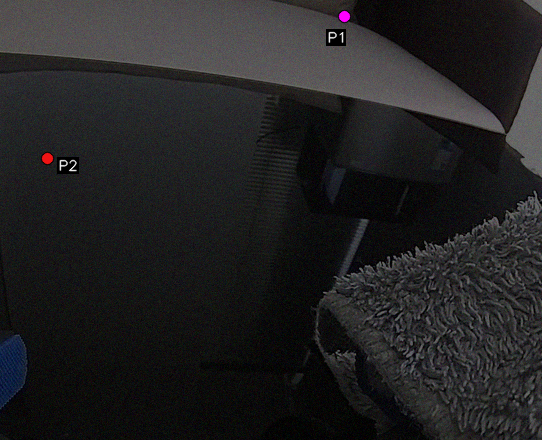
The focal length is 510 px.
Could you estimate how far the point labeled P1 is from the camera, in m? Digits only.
1.205
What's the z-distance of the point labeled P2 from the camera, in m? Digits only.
0.304
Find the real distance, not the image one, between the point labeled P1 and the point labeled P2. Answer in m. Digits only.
1.068
